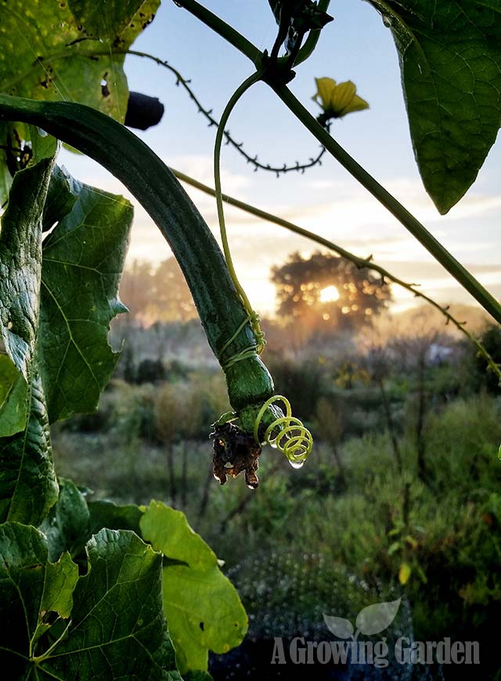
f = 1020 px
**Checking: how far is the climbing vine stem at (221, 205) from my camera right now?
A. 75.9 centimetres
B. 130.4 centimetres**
A

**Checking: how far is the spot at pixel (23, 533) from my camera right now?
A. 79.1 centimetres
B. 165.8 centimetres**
A

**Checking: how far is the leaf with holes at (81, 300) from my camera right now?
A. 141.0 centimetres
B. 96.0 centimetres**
B

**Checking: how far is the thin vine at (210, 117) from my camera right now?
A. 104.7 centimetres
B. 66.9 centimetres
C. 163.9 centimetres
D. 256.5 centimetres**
A

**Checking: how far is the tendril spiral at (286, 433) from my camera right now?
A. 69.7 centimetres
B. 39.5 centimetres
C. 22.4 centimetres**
A

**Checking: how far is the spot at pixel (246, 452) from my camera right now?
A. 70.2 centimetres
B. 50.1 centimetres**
A

